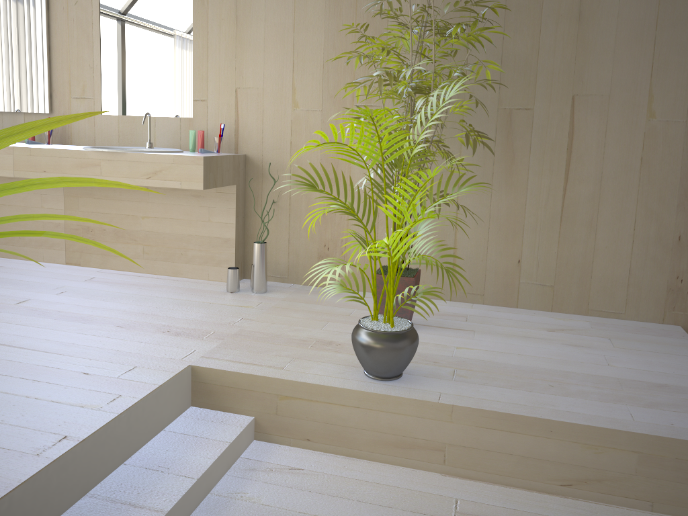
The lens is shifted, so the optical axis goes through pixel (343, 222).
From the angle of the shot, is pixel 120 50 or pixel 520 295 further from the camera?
pixel 120 50

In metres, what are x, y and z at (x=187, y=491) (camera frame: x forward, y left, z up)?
(1.80, 0.47, -0.82)

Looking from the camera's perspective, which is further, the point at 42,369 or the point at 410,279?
the point at 410,279

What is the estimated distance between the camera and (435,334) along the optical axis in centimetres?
280

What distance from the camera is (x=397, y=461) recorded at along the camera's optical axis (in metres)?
2.15

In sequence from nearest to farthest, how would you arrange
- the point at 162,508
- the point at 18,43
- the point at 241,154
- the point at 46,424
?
1. the point at 162,508
2. the point at 46,424
3. the point at 241,154
4. the point at 18,43

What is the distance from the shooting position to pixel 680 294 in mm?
3078

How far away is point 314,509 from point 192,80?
264 cm

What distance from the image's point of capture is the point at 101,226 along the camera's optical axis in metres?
3.79

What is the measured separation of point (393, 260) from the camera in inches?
83.7

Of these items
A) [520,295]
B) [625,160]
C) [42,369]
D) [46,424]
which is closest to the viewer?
[46,424]

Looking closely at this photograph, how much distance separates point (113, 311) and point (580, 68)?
2.67 m

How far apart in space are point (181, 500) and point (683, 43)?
9.79 feet

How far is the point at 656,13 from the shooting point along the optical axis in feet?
9.65

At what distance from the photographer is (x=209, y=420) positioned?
2237mm

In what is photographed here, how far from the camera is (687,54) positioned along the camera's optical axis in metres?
2.93

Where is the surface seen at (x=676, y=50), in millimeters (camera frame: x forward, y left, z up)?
(2940, -1646, 851)

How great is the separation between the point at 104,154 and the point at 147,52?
0.82 metres

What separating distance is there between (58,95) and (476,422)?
335 cm

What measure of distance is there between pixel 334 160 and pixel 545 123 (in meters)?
1.18

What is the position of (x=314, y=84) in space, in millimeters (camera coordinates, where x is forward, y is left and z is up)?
(3441, 173, 798)

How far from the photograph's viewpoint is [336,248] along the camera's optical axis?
3.54m
